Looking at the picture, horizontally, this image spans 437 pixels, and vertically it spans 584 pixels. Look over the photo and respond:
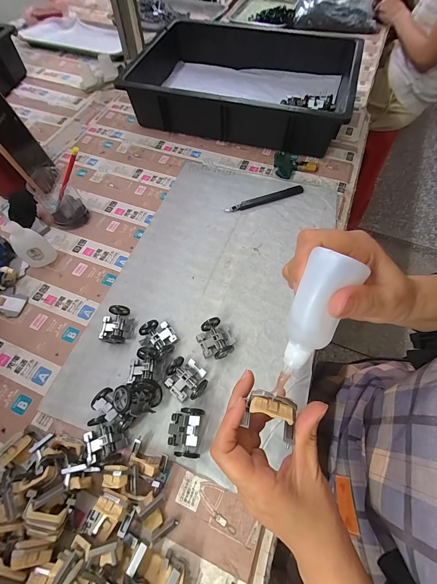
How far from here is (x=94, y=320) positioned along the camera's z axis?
374 millimetres

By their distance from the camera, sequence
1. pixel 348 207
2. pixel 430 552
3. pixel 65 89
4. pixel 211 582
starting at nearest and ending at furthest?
pixel 430 552, pixel 211 582, pixel 348 207, pixel 65 89

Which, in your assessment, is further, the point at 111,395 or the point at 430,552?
the point at 111,395

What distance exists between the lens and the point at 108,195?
495mm

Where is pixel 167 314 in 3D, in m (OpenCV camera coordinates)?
(-0.072, 0.032, 0.374)

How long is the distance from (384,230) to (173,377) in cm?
141.3

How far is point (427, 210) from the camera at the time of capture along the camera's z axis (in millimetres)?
1376

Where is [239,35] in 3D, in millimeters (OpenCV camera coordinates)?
(45, -562, 578)

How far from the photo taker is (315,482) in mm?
184

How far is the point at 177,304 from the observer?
0.38m

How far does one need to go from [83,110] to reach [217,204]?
0.44 meters

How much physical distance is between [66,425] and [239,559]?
0.23 metres

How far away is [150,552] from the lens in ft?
0.81

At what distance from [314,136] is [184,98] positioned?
0.823 ft

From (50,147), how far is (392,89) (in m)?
1.04

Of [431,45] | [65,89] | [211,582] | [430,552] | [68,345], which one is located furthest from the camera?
[431,45]

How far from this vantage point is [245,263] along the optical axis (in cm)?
41.2

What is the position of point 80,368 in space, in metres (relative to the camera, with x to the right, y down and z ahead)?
(-0.179, 0.099, 0.342)

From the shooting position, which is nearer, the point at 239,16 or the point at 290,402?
the point at 290,402

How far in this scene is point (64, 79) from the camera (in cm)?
68.8

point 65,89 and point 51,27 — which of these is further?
point 51,27

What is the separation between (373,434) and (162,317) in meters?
0.28

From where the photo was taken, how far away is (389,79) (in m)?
0.85
